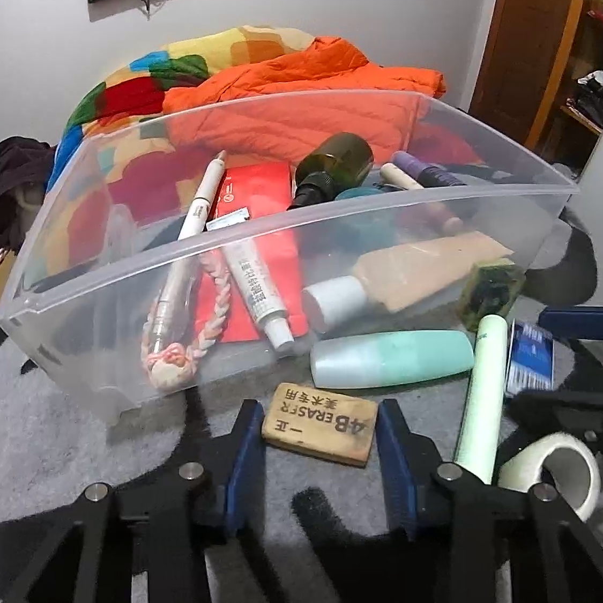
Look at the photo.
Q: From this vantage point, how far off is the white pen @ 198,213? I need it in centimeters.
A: I'd estimate 16.3 centimeters.
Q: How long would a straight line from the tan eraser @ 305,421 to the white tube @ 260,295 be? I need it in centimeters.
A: Best guess: 4.8 centimeters.
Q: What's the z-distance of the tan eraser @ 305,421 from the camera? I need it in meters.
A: 0.116 meters or so.
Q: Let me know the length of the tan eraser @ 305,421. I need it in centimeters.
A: Roughly 3.9 centimeters.
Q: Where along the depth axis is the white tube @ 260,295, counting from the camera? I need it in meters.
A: 0.105 meters.
